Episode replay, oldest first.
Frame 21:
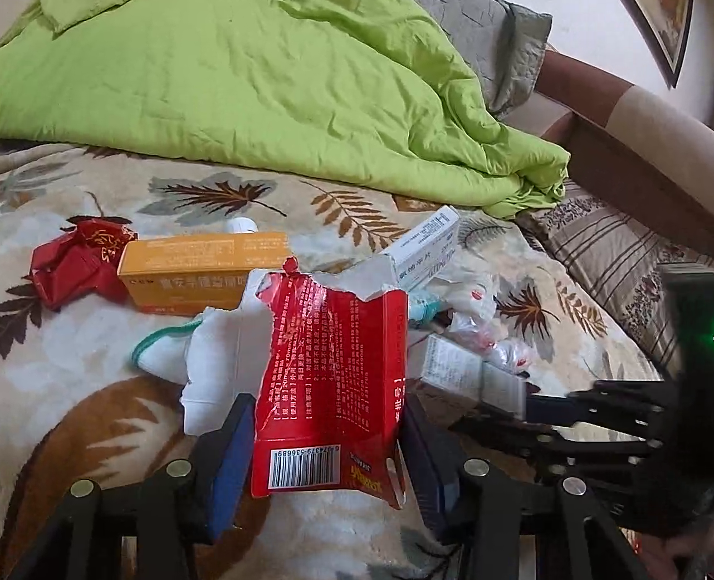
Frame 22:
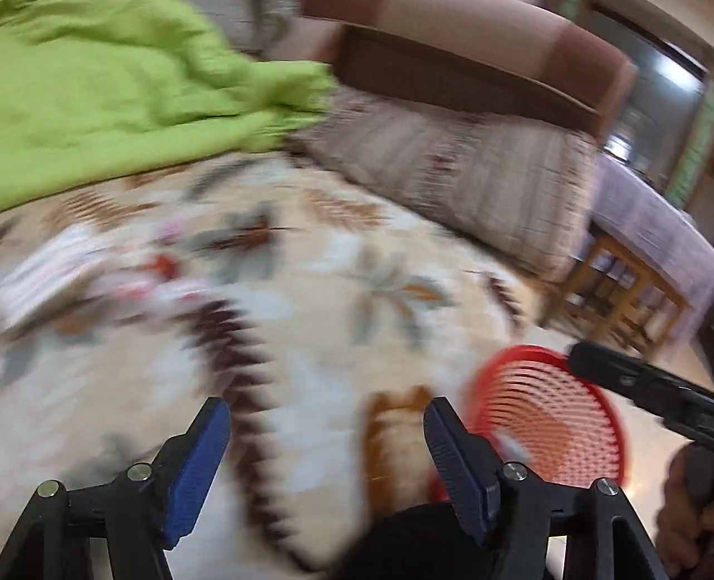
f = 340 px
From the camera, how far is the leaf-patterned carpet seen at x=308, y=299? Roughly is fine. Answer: 33cm
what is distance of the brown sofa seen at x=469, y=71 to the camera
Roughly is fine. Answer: 63cm
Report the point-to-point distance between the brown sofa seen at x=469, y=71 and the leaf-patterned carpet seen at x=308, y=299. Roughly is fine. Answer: 66cm
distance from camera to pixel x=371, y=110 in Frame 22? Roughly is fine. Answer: 70cm
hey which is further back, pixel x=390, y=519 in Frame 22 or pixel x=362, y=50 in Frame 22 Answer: pixel x=362, y=50 in Frame 22
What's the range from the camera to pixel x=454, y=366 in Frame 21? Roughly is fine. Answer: 19cm
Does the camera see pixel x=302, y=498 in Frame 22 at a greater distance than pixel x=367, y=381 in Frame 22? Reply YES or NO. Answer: NO
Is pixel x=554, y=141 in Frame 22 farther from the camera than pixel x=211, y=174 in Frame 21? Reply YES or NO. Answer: YES
